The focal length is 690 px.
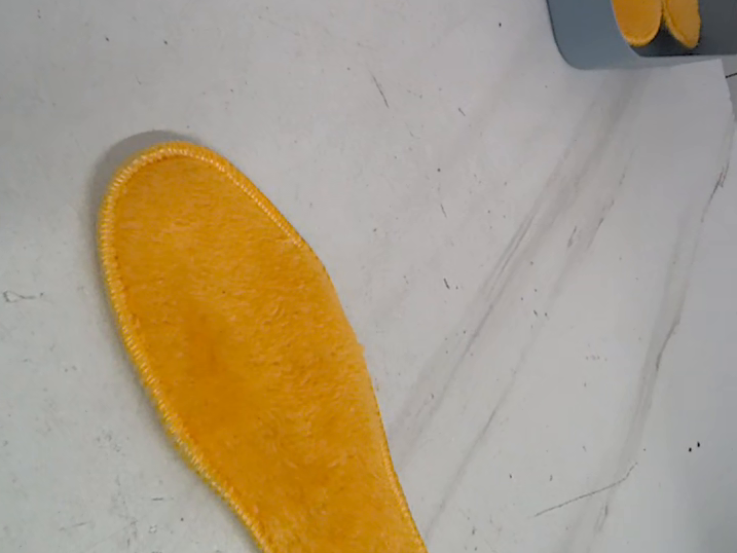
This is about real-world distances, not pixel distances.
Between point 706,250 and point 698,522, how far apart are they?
0.177 metres

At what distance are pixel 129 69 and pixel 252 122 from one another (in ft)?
0.158

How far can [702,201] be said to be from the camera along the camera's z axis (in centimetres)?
50.8

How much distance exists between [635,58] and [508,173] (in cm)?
10.8

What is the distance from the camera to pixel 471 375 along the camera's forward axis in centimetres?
32.5

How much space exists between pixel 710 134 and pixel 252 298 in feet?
1.422

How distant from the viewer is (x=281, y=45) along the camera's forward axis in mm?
267

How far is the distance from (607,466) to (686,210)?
0.638ft

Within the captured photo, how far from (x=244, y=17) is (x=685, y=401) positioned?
1.197 ft

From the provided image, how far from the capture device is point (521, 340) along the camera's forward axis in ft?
1.154

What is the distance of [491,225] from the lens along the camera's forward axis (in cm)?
34.4

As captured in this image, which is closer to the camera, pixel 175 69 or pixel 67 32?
pixel 67 32

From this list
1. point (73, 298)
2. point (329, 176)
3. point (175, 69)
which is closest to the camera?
point (73, 298)

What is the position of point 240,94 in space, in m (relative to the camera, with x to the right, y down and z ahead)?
(-0.047, -0.064, 0.253)

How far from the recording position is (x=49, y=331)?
204 mm

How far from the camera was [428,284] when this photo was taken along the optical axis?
0.311 meters

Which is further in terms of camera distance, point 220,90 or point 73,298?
point 220,90

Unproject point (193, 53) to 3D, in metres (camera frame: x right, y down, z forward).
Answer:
(-0.061, -0.074, 0.242)

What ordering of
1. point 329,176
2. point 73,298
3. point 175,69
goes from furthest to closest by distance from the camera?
point 329,176, point 175,69, point 73,298

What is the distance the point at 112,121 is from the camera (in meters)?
0.221

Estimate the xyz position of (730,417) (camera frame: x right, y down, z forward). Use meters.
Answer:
(0.259, 0.093, 0.498)

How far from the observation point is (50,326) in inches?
8.06

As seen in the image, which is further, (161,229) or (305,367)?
(305,367)
